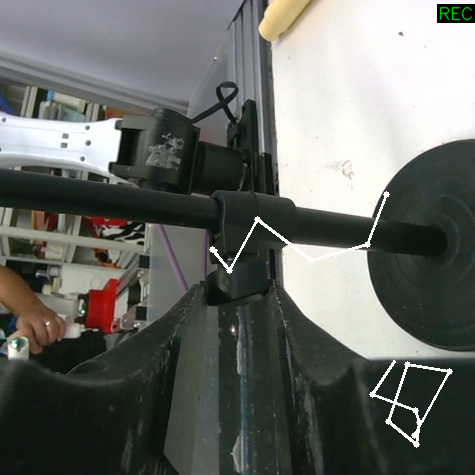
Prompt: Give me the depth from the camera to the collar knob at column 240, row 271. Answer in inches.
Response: 5.6

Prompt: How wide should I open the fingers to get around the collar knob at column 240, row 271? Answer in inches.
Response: 0.6

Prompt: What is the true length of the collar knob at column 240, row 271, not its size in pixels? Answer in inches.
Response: 0.9

